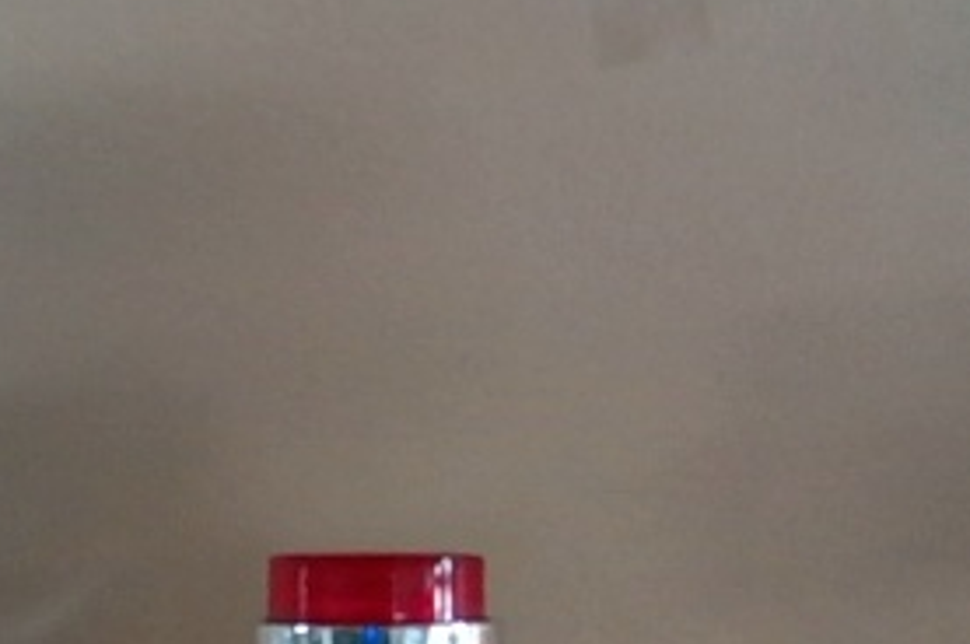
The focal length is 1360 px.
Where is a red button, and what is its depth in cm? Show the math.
Location: (341, 589)
Endpoints: (271, 589), (481, 589)
Apparent size = 481 - 271 = 210 px
Real size ≈ 2.2 cm
Distance = focal length × real size / apparent size = 1360 × 2.2 / 210 = 14.2 cm
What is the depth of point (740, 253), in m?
0.28
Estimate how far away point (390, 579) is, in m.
0.14
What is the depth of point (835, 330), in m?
0.29
